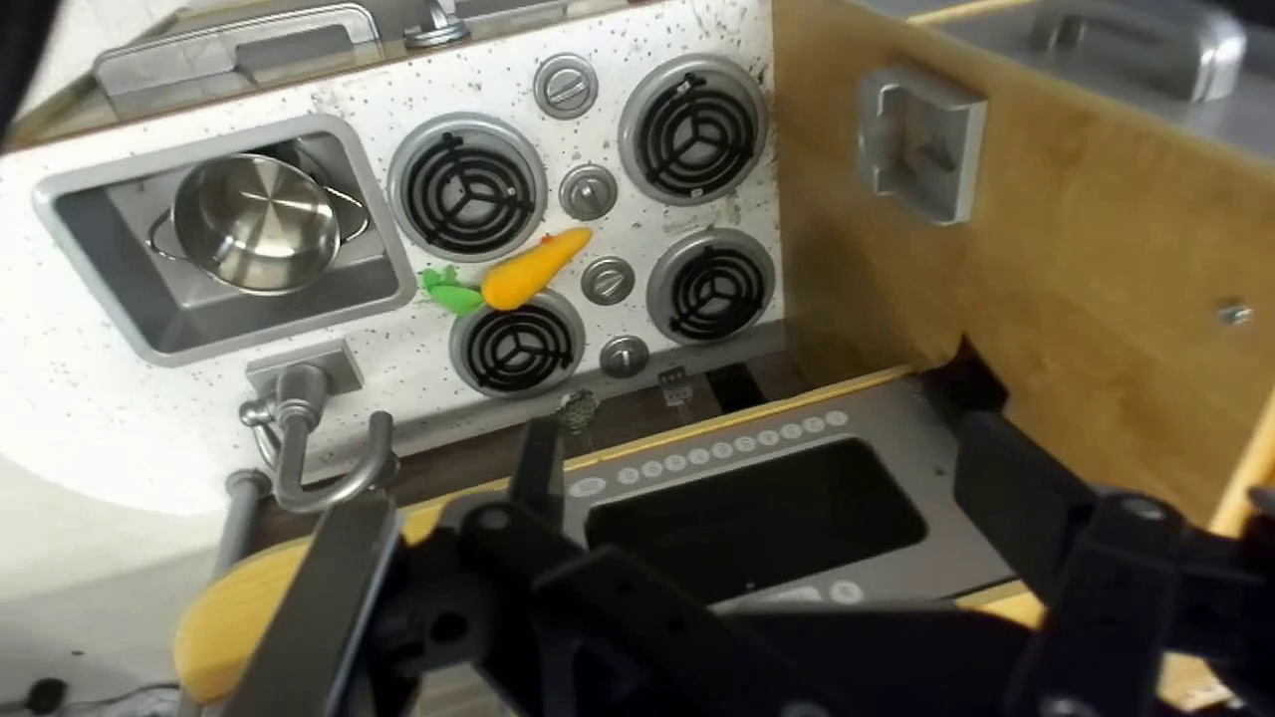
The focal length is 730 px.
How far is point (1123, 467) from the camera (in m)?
0.323
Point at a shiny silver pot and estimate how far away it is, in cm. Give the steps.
Pixel: (250, 215)
Edge pixels: (233, 286), (287, 164)
Size in the image = √((287 - 233)² + (286 - 164)²) = 133 px
Real size ≈ 11.7 cm
Depth = focal length × real size / size in the image = 730 × 11.7 / 133 = 64.2 cm
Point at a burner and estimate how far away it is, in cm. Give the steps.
Pixel: (466, 172)
Edge pixels: (390, 187), (545, 187)
Size in the image = 545 - 390 = 155 px
Real size ≈ 12.8 cm
Depth = focal length × real size / size in the image = 730 × 12.8 / 155 = 60.3 cm
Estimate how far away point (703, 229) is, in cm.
69.3
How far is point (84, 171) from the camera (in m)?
0.548
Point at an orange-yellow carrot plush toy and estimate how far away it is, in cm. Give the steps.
Pixel: (524, 272)
Edge pixels: (484, 299), (588, 241)
Size in the image = √((588 - 484)² + (299 - 241)²) = 119 px
Real size ≈ 10.8 cm
Depth = focal length × real size / size in the image = 730 × 10.8 / 119 = 66.3 cm
